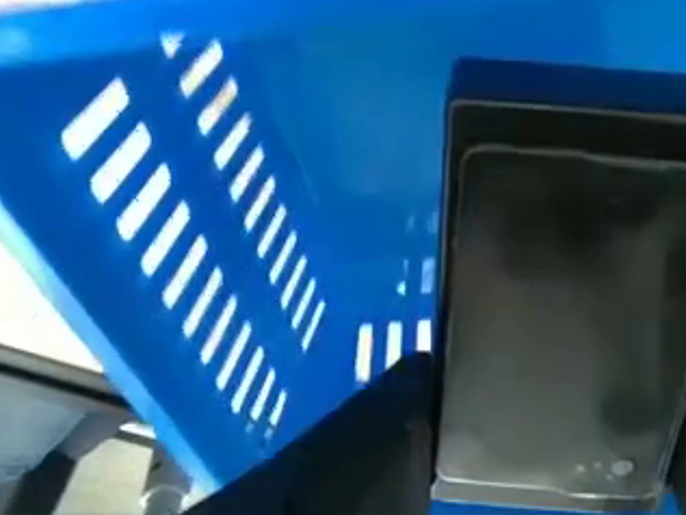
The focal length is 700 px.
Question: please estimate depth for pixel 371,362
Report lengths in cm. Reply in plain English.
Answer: That's 15.9 cm.

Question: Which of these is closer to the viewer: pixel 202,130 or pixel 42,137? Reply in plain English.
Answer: Pixel 42,137 is nearer.

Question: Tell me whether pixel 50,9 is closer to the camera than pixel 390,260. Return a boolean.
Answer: True

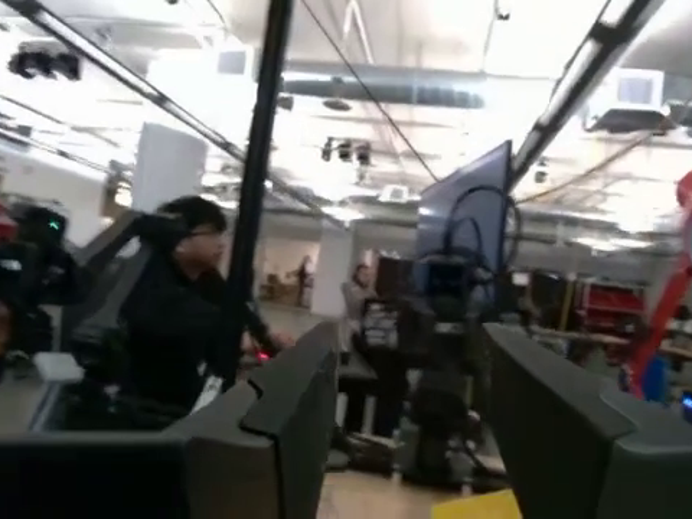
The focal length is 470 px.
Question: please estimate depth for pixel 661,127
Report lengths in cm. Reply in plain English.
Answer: That's 343.4 cm.

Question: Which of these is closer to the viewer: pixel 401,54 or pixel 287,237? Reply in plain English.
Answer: Pixel 401,54 is nearer.

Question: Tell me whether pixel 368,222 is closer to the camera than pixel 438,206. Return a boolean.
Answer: False

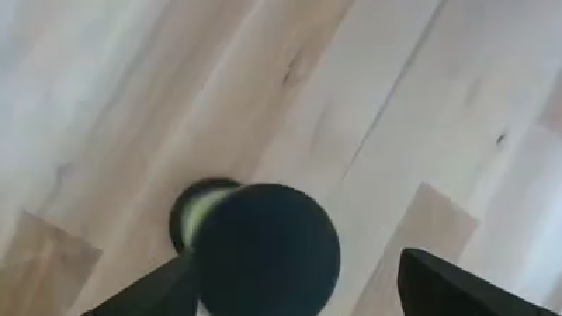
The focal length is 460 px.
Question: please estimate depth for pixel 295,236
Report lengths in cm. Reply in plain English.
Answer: That's 13.2 cm.

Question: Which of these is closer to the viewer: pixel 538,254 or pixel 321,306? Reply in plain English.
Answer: Pixel 321,306 is nearer.

